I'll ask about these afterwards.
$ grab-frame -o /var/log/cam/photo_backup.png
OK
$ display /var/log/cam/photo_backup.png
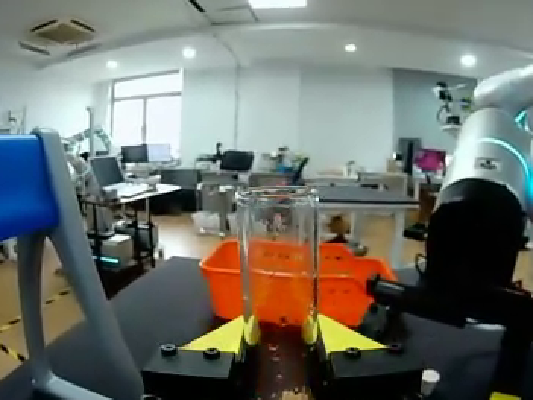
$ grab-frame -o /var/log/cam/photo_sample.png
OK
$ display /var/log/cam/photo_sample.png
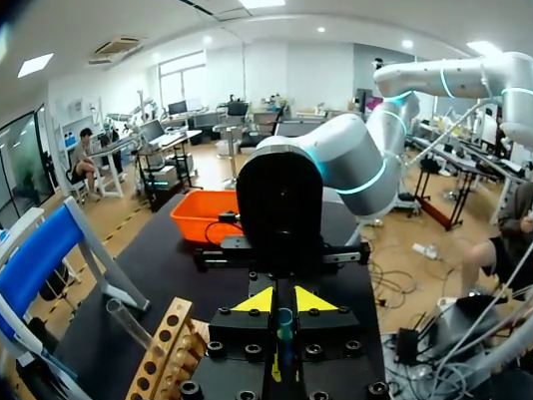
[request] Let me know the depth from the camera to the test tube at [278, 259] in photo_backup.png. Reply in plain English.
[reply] That's 0.09 meters.
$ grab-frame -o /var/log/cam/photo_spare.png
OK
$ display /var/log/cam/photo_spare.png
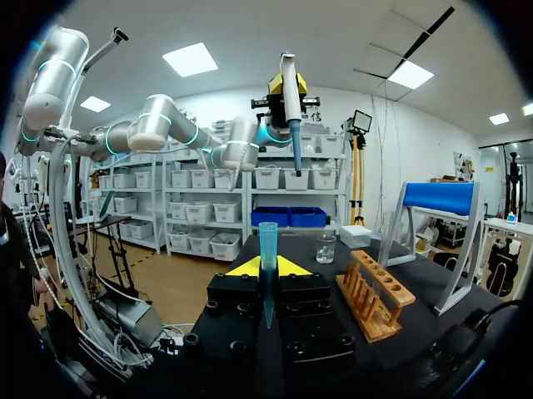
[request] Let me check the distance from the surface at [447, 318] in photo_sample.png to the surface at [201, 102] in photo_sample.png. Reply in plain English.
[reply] Roughly 6.17 meters.
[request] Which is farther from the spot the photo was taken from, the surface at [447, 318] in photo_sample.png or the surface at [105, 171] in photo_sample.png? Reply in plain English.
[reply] I'd go with the surface at [105, 171] in photo_sample.png.
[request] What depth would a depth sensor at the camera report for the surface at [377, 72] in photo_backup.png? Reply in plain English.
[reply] I'd estimate 4.84 meters.
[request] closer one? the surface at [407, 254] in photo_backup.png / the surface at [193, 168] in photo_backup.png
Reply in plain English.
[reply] Closer: the surface at [407, 254] in photo_backup.png
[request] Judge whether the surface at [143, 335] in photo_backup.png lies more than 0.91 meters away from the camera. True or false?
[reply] false
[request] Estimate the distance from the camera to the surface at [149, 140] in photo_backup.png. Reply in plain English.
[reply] 5.54 meters.
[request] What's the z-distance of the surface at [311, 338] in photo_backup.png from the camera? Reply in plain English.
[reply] Around 0.09 meters.
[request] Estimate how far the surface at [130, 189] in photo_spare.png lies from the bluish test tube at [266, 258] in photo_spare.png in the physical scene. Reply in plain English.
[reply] It comes to 2.94 meters.
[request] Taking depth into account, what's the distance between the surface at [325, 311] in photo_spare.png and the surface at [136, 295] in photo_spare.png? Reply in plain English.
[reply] About 1.80 meters, straight-line.
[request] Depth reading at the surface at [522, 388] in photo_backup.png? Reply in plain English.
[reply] 0.24 meters.
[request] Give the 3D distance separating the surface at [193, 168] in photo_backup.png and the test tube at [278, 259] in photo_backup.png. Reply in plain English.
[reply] Roughly 5.40 meters.
